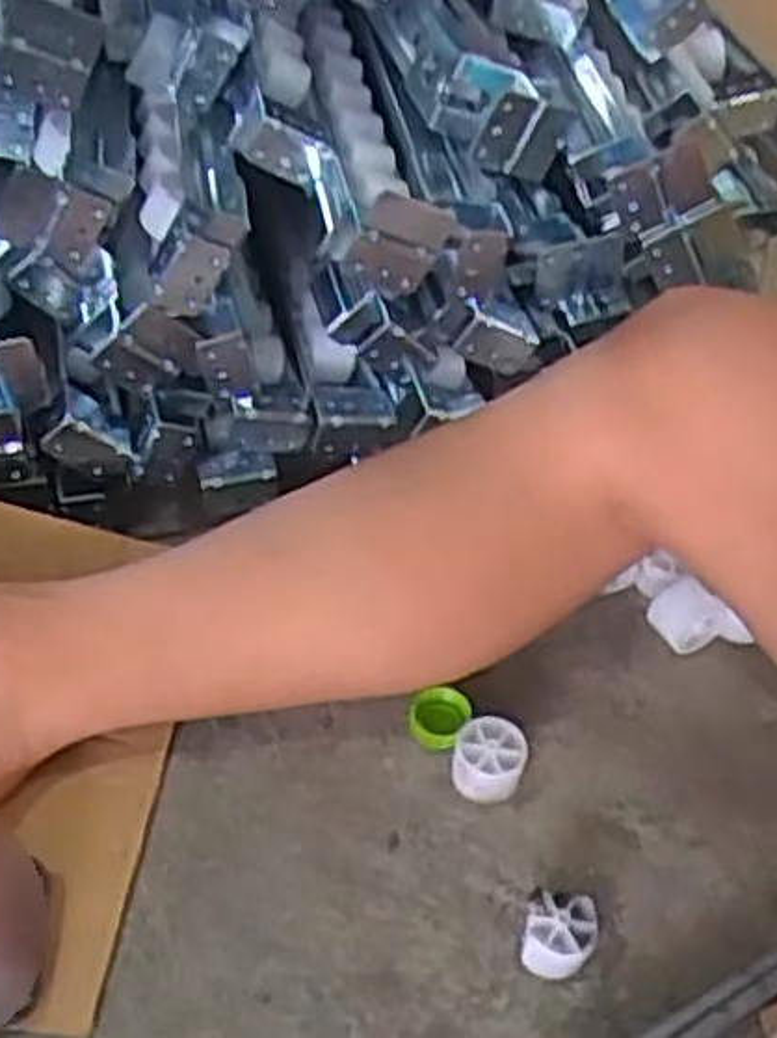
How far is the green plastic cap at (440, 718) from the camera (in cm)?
62.2
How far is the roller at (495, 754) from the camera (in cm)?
59.9
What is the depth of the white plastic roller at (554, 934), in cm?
53.7
